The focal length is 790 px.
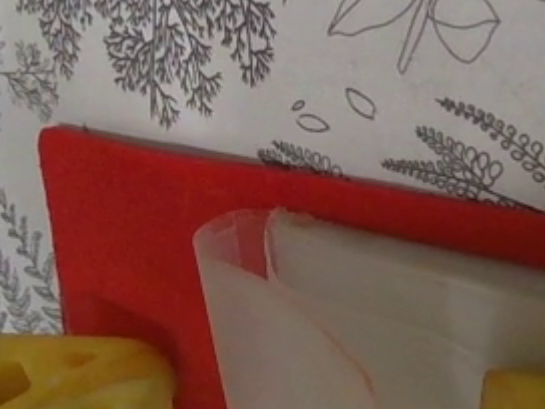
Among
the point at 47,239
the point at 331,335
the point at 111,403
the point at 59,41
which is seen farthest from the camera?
the point at 47,239

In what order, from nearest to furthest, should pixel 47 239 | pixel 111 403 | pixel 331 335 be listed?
1. pixel 111 403
2. pixel 331 335
3. pixel 47 239

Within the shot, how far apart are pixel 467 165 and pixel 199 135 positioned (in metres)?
0.05

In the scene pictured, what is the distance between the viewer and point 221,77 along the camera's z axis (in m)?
0.13

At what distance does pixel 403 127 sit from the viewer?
0.335 feet

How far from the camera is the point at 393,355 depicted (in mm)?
110

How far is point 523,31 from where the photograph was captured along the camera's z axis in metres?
0.09

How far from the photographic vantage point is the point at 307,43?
11.0 centimetres

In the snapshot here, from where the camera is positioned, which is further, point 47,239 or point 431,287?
point 47,239

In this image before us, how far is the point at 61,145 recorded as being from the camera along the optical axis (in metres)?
0.17

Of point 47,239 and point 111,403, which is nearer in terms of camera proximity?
point 111,403

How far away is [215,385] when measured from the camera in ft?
0.49

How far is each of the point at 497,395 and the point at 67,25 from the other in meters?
0.11

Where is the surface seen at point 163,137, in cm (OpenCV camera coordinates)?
(-2.0, -1.2, 14.3)

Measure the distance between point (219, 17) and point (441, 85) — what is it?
0.138 ft

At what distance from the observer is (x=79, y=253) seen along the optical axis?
0.17 m

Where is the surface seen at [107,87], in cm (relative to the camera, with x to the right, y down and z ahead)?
(-3.2, -2.3, 15.2)

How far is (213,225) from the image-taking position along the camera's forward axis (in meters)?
0.13

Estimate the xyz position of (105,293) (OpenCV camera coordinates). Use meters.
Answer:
(-0.035, 0.018, 0.171)

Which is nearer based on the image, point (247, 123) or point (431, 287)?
point (431, 287)

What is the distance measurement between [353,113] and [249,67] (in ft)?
0.07

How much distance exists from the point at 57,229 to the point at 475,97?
0.12 meters
